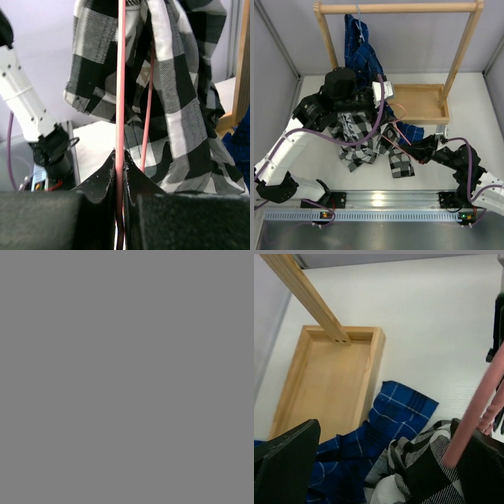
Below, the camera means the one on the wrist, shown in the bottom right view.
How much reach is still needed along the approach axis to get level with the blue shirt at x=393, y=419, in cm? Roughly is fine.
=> 23 centimetres
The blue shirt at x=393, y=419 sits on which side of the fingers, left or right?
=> right
